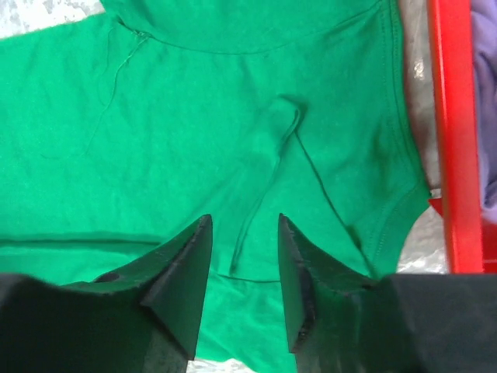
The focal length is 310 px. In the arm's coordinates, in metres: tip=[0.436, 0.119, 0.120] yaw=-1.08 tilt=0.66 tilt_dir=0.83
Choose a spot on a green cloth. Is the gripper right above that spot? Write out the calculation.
Green cloth: at (152, 114)
Spot straight below the gripper: (282, 176)
Offset right in the picture ≈ -0.111 m
Offset up in the picture ≈ 0.048 m
Picture right, in the arm's axes = (cos(yaw), sin(yaw)) = (cos(-1.08), sin(-1.08)) = (0.471, -0.882)
Picture up, in the arm's axes = (-sin(yaw), cos(yaw)) = (0.882, 0.471)
Move = offset right × picture right + offset up × picture up = -0.111 × (0.471, -0.882) + 0.048 × (0.882, 0.471) = (-0.010, 0.121) m
New position = tip + move = (0.436, 0.119) + (-0.010, 0.121) = (0.426, 0.240) m
Distance to move = √((-0.010)² + 0.121²) = 0.121 m
Lined up (within 0.02 m)? 0.121 ≥ 0.02, so no
